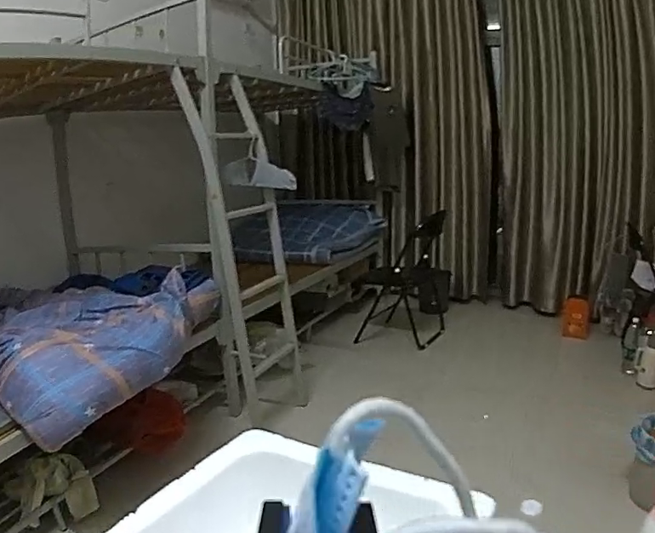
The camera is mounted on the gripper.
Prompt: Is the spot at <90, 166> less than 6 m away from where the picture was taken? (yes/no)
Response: yes

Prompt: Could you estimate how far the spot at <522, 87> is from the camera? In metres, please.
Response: 3.35

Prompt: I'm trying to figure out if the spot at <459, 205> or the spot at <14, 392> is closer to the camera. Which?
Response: spot at <14, 392>

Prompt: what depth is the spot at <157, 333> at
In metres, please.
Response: 1.51

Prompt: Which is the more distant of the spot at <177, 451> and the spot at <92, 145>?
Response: spot at <92, 145>

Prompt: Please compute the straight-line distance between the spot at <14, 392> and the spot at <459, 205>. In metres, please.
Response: 3.19

